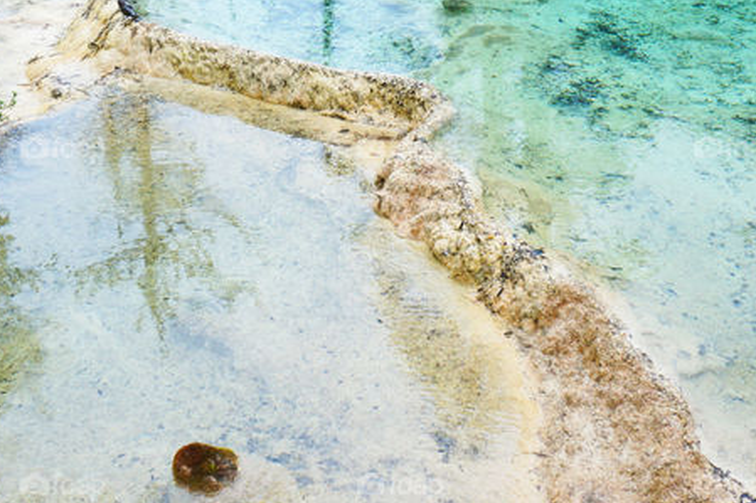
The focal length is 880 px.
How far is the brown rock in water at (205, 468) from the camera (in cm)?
473.8
